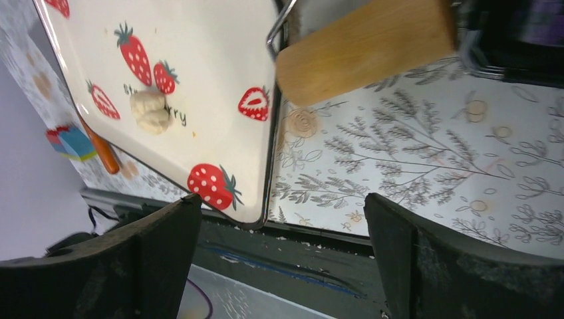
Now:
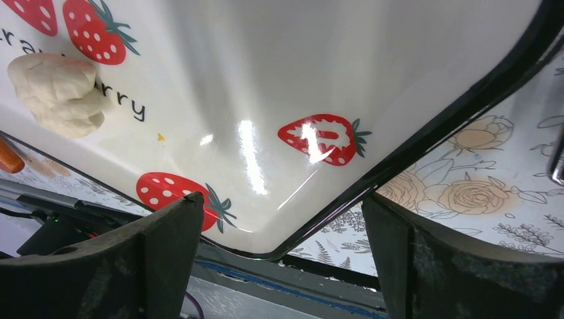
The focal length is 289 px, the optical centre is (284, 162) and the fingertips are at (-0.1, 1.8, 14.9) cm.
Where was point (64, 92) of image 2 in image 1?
[148, 106]
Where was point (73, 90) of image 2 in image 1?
[152, 105]
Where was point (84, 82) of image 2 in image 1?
[158, 102]
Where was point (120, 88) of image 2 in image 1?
[175, 106]
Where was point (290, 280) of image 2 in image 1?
[264, 252]
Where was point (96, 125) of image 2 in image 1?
[162, 127]
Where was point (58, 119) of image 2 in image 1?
[145, 120]
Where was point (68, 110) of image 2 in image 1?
[149, 115]
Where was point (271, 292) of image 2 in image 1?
[253, 270]
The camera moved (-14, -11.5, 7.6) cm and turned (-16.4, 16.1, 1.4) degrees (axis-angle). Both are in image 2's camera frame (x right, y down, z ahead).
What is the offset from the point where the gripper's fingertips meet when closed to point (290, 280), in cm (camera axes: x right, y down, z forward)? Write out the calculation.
Match in image 1: (264, 252)
Lens distortion: small
With the camera's turn undone = (264, 252) rotated by (16.4, -16.1, -1.4) degrees = (182, 170)
Parallax in y = 170 - 280 = -110 px
Pixels from centre = 170 - 162 = 8 px
Depth = (focal length · move down - pixels from centre · move ahead) / parallax = (289 · (-11.5) - 8 · 7.6) / (-110) = (-3323.5 - 60.8) / (-110) = -3384.3 / (-110) = 30.8 cm
Right of the camera = (x - centre x) · depth / focal length = (290 - 284) · 30.8 / 289 = 0.6 cm
Down from the camera = (y - centre y) · depth / focal length = (280 - 162) · 30.8 / 289 = 12.6 cm
From the fingertips = (right, down, depth) - fingertips = (0.6, 12.6, 30.8) - (-0.1, 1.8, 14.9) = (0.7, 10.8, 15.9) cm
Between the fingers? no
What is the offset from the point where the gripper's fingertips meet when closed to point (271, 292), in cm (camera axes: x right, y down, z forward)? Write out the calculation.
Match in image 1: (253, 270)
Lens distortion: small
With the camera's turn undone = (253, 270) rotated by (16.4, -16.1, -1.4) degrees = (172, 188)
Parallax in y = 188 - 292 = -104 px
Pixels from centre = 188 - 162 = 26 px
Depth = (focal length · move down - pixels from centre · move ahead) / parallax = (289 · (-11.5) - 26 · 7.6) / (-104) = (-3323.5 - 197.6) / (-104) = -3521.1 / (-104) = 33.9 cm
Right of the camera = (x - centre x) · depth / focal length = (271 - 284) · 33.9 / 289 = -1.5 cm
Down from the camera = (y - centre y) · depth / focal length = (292 - 162) · 33.9 / 289 = 15.2 cm
From the fingertips = (right, down, depth) - fingertips = (-1.5, 15.2, 33.9) - (-0.1, 1.8, 14.9) = (-1.4, 13.4, 19.0) cm
Between the fingers? no
